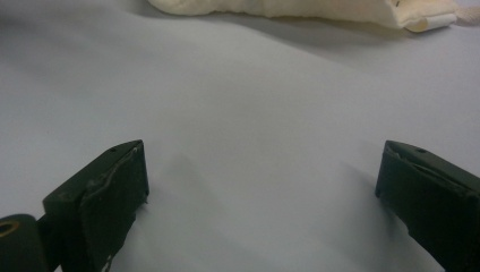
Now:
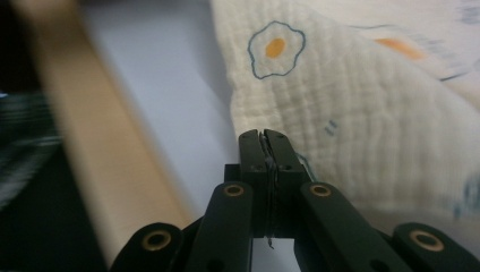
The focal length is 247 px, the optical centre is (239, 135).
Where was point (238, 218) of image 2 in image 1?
on the gripper
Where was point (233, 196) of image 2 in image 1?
on the gripper
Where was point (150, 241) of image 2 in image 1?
on the gripper
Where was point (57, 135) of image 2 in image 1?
out of view
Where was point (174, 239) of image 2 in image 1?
on the gripper
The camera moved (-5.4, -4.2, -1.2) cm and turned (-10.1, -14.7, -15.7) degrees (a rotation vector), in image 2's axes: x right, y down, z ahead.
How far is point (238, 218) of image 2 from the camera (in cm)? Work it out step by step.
Match in image 1: it moves with the camera, so can't triangulate
Depth by eye ≈ 6.0 cm
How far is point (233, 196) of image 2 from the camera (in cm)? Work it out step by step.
Match in image 1: it moves with the camera, so can't triangulate
Depth by eye ≈ 6.9 cm
